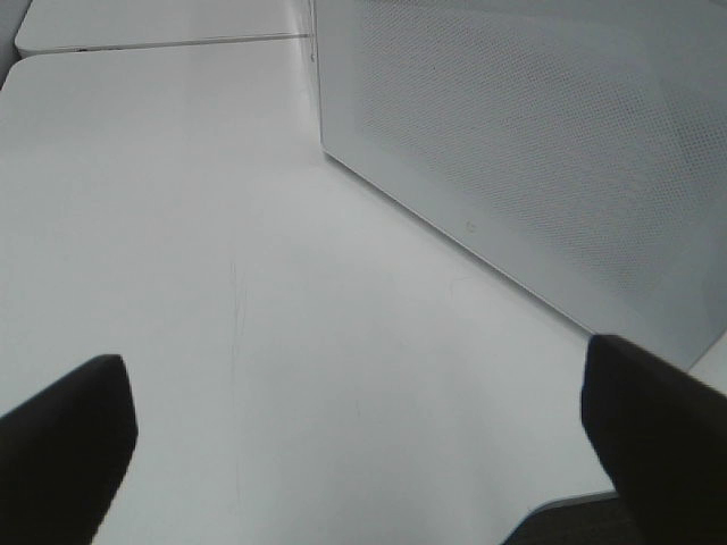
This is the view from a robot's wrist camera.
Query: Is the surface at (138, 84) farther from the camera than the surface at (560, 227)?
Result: yes
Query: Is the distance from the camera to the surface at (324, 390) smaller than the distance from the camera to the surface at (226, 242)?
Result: yes
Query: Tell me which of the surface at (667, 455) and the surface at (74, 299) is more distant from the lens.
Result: the surface at (74, 299)
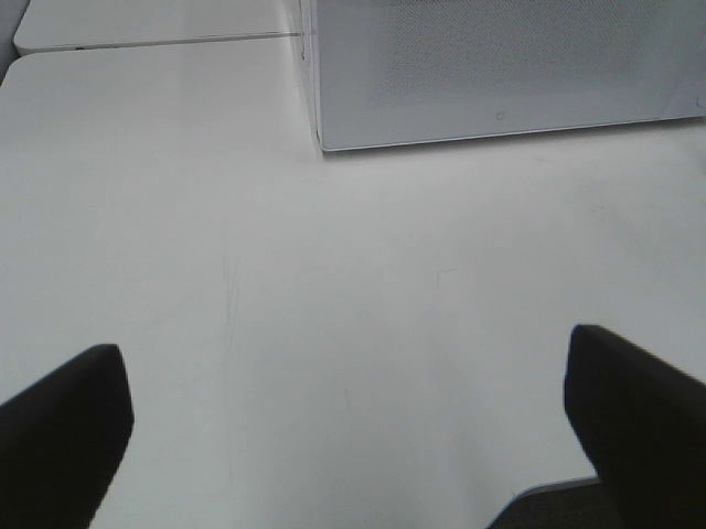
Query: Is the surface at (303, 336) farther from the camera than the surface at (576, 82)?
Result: no
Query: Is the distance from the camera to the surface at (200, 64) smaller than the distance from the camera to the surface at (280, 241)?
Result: no
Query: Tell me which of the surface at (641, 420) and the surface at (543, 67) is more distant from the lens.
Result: the surface at (543, 67)
